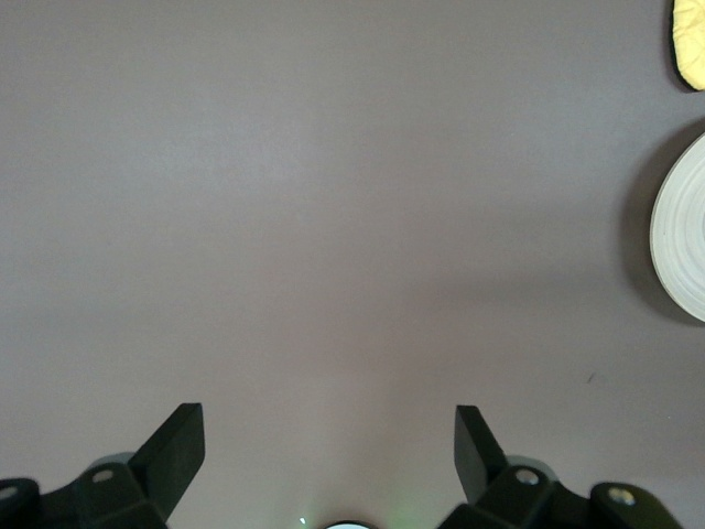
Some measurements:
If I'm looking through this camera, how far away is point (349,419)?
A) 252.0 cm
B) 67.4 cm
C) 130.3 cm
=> B) 67.4 cm
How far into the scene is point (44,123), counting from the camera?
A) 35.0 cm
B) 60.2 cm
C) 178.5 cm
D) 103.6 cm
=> B) 60.2 cm
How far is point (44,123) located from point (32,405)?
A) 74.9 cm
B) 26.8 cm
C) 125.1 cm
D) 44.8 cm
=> D) 44.8 cm
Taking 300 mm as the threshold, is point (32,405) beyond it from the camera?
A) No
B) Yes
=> B) Yes
